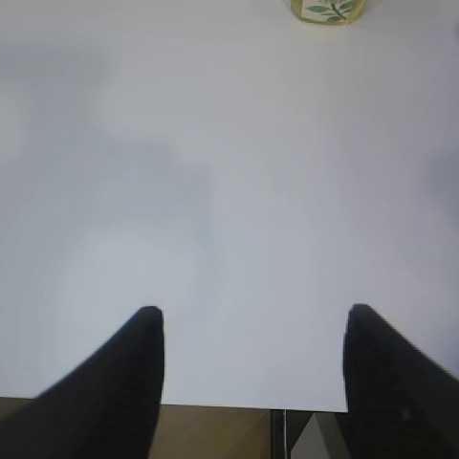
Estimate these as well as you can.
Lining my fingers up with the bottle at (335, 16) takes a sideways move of 3 in right.
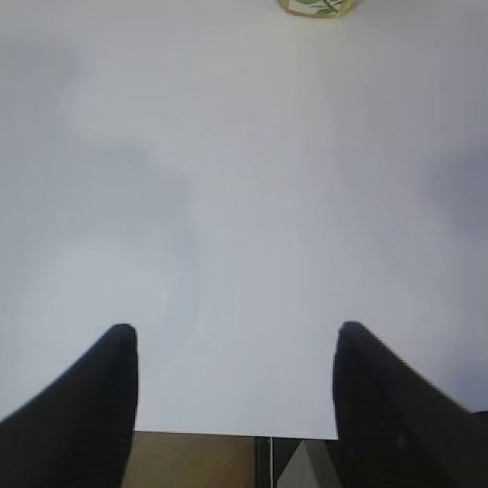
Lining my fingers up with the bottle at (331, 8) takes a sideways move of 3 in right.
